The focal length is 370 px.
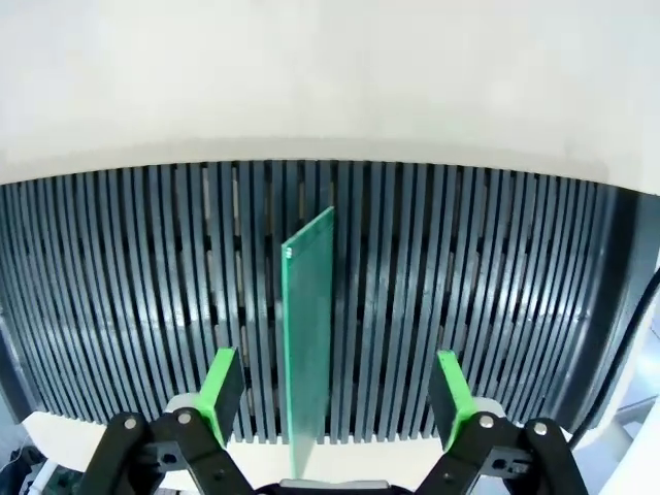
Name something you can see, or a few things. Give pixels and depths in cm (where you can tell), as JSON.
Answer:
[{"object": "BCB", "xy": [307, 339]}, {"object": "long black ribbed rack", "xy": [463, 269], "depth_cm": 19.3}]

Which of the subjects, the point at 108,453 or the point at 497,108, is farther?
the point at 497,108

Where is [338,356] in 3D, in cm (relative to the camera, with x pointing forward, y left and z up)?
(20.3, -0.5, -5.6)

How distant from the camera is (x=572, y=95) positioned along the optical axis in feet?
0.60

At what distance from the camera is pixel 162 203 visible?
0.578ft

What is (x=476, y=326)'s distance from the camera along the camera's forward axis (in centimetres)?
20.1

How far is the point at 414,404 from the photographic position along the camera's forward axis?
0.22 m

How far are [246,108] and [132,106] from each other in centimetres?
6.8

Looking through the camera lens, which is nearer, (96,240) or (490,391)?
(96,240)

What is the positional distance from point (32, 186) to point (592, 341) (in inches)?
14.50

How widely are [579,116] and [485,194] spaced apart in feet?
0.32

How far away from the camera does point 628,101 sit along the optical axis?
183 millimetres

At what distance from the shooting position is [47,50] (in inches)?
6.23

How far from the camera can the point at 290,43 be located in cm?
17.2

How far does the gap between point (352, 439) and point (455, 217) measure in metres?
0.16

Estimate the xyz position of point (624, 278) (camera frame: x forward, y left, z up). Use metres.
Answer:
(0.177, -0.182, -0.014)

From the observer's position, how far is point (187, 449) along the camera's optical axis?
0.271 feet

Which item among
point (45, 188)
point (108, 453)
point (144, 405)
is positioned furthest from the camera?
point (144, 405)
